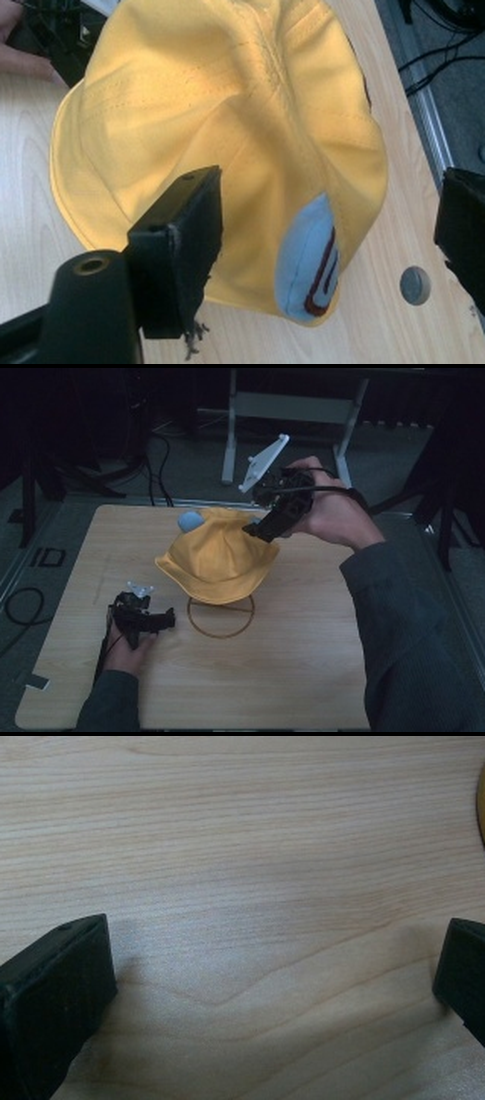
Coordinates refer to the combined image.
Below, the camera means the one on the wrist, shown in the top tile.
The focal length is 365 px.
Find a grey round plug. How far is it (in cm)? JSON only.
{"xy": [415, 282], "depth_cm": 47.8}
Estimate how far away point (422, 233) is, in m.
0.498
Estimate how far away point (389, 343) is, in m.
0.445
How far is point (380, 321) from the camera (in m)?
0.447
